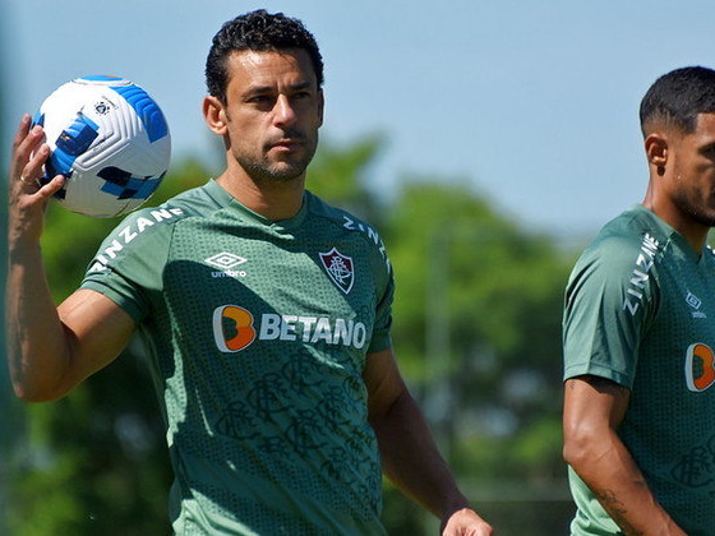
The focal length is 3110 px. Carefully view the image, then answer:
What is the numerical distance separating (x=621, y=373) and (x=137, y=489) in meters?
37.1

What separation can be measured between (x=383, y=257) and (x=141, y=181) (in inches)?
54.1

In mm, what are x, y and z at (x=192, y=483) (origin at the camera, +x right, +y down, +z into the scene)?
(-468, 609, 8795)

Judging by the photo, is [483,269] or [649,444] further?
[483,269]

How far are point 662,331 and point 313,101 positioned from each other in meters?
1.37

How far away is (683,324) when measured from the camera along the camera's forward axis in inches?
389

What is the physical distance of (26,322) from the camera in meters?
8.00

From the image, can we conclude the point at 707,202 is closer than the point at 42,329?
No

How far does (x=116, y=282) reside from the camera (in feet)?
28.8

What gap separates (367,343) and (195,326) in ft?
2.35

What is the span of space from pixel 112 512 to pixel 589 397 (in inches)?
1478

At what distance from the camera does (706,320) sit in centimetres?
1004

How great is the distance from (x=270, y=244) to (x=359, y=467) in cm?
74

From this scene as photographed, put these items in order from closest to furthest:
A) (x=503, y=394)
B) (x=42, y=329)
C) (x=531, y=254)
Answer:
(x=42, y=329)
(x=503, y=394)
(x=531, y=254)

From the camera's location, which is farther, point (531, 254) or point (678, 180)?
point (531, 254)

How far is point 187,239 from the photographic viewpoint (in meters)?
9.08

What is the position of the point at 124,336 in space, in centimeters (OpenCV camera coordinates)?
(-66, 19, 880)

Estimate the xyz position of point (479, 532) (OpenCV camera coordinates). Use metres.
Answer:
(0.35, 0.76, 8.96)

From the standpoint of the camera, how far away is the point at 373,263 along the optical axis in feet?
32.0

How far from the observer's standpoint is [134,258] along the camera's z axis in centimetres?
890

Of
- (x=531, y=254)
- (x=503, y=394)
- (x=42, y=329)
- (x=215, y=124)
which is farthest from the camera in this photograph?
(x=531, y=254)

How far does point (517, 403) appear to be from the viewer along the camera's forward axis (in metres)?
32.4

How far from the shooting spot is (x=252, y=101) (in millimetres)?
9225
